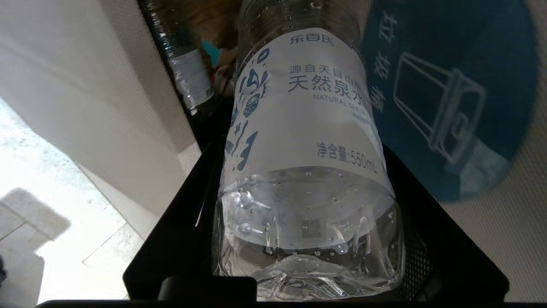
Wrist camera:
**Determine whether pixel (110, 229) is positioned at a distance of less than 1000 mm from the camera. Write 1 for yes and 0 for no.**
1

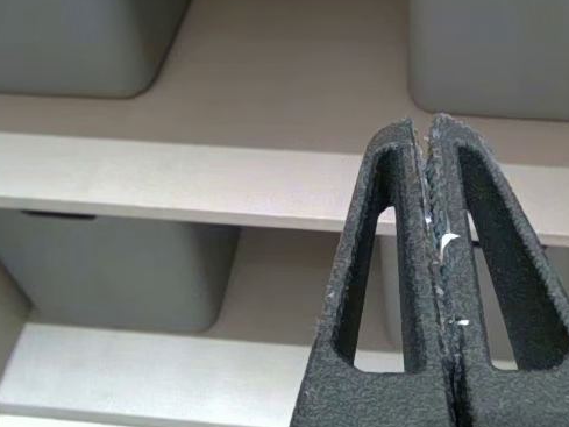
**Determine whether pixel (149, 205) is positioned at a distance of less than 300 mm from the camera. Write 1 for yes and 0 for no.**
0

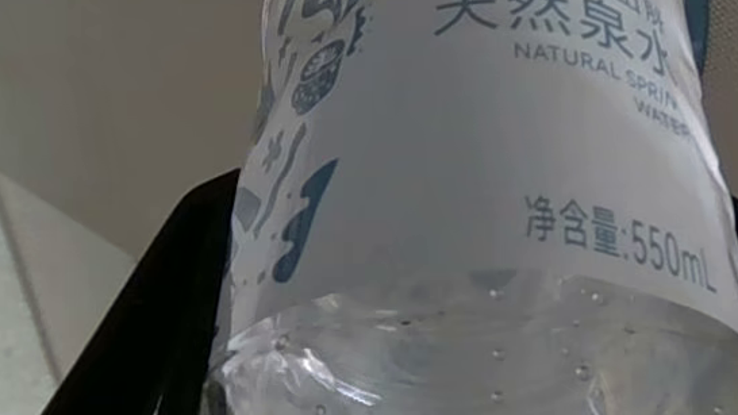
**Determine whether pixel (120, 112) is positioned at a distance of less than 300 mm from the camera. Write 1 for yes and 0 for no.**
0

